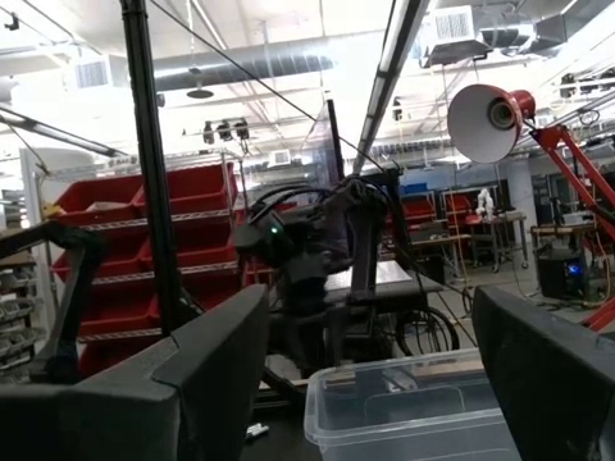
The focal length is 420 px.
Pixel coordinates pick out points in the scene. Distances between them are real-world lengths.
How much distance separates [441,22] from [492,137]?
328.2 centimetres

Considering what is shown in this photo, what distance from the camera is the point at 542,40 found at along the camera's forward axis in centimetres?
355.7

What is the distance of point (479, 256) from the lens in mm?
5504

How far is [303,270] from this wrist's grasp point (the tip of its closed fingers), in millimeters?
432

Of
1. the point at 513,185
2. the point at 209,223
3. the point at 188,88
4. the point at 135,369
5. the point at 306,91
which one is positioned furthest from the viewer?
the point at 513,185

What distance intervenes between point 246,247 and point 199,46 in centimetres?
345.9

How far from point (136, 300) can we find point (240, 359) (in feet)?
9.98

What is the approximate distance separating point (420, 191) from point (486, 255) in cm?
131.7

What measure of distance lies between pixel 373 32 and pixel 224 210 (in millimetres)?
1969

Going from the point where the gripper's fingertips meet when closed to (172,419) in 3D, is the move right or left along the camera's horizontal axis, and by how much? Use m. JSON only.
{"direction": "left", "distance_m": 0.035}

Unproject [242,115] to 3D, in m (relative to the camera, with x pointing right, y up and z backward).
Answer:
(-0.746, 1.333, -4.869)

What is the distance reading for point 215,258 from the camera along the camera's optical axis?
281.8 cm

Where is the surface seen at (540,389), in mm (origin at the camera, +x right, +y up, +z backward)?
(43, -30, -74)

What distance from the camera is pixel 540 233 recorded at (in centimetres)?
518.5

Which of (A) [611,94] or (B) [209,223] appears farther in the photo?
(A) [611,94]

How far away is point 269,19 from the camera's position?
339.0cm

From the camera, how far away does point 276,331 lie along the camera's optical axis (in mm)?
533

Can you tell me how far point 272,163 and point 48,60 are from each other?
96.42 inches

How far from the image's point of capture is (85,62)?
3.50m

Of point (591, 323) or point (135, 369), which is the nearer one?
point (135, 369)

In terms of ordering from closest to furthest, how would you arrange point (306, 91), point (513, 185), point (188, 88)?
1. point (188, 88)
2. point (306, 91)
3. point (513, 185)

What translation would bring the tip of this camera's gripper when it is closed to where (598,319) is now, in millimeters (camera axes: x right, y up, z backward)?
(447, -122, -520)

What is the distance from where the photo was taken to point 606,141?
4947 mm

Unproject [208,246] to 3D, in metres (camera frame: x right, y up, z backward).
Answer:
(-0.679, -0.110, -2.887)

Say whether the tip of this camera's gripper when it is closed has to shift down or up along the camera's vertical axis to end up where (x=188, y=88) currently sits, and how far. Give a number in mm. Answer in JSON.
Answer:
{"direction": "up", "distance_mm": 1228}

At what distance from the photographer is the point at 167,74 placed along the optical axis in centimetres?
339.9

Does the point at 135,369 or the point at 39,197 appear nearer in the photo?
the point at 135,369
